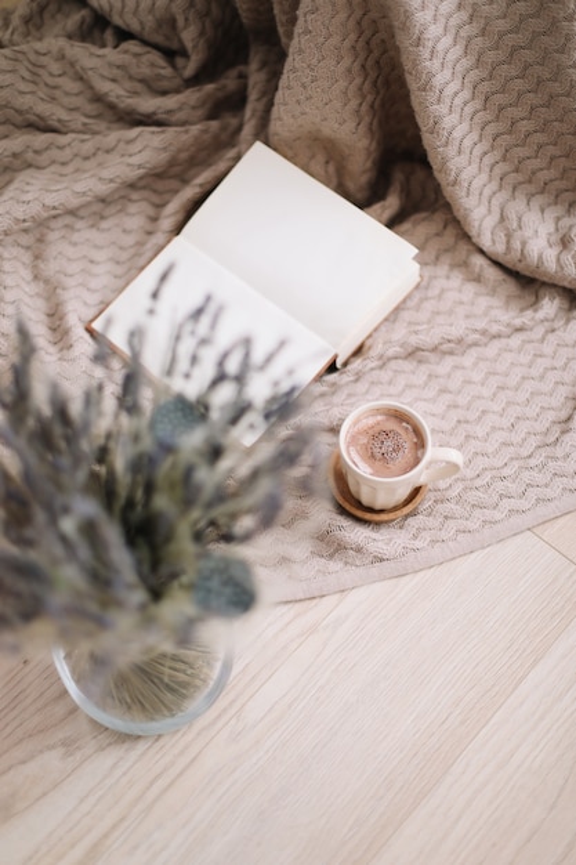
<question>Give me the depth of the white mug. Report lengths in centimeters.</question>
<answer>111.2 centimetres.</answer>
<question>distance from camera to the glass vase? Report lengths in centimeters.</question>
<answer>100.4 centimetres.</answer>
<question>Pick the nearer of the wooden coaster and pixel 49,451.</question>
<answer>Pixel 49,451.</answer>
<question>Tell me the distance between the camera and the open book. Report lengths in centimeters.</question>
<answer>121.9 centimetres.</answer>
<question>Depth reading at pixel 375,715? Report lengths in centimeters.</question>
<answer>110.0 centimetres.</answer>
<question>How far from the camera would you say pixel 402,431 is? Report lengths in centimeters.</question>
<answer>112.1 centimetres.</answer>
<question>What's the range from the camera to pixel 78,192? Report lengths in centimeters.</question>
<answer>126.3 centimetres.</answer>
